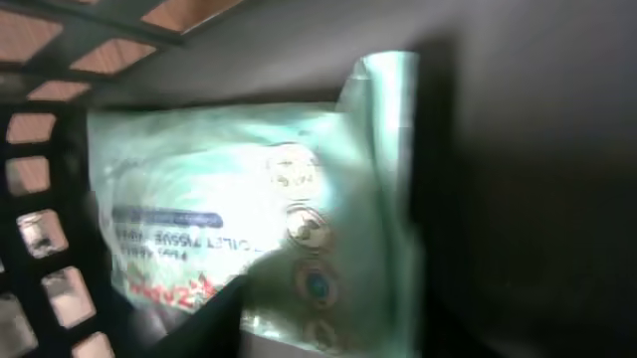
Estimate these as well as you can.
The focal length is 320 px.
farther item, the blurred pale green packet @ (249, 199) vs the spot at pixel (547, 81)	blurred pale green packet @ (249, 199)
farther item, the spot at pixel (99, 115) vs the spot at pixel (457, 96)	spot at pixel (99, 115)
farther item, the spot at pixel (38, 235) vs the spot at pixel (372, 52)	spot at pixel (38, 235)
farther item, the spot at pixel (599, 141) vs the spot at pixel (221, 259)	spot at pixel (221, 259)
